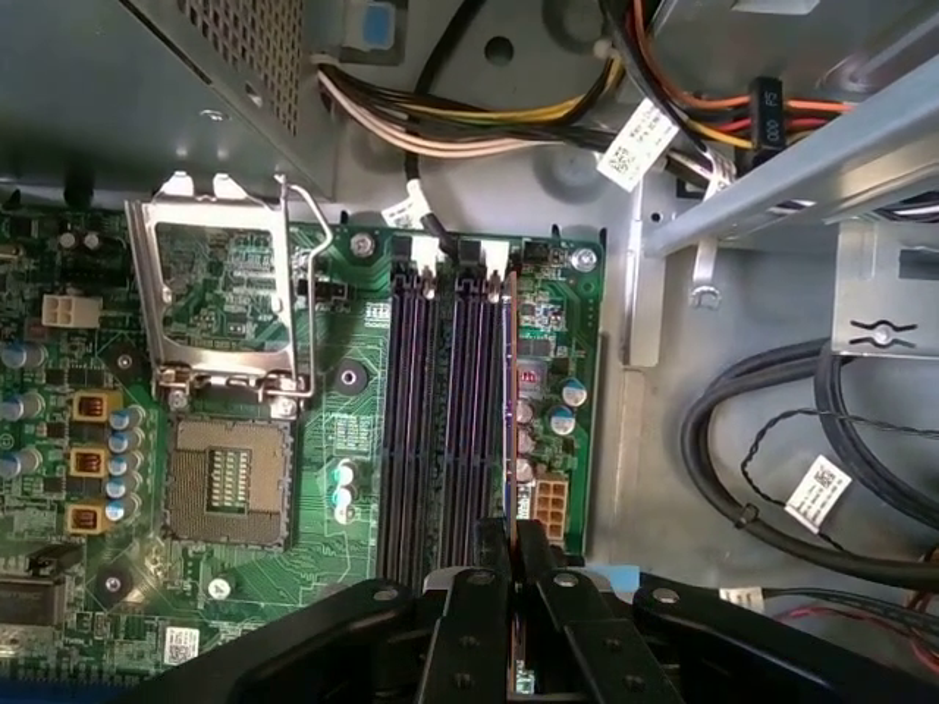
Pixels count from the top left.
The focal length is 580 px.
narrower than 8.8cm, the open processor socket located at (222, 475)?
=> yes
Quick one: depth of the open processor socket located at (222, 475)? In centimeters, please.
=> The open processor socket located at (222, 475) sits about 19.1cm away.
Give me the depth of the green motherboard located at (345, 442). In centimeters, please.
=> That's 19.2cm.
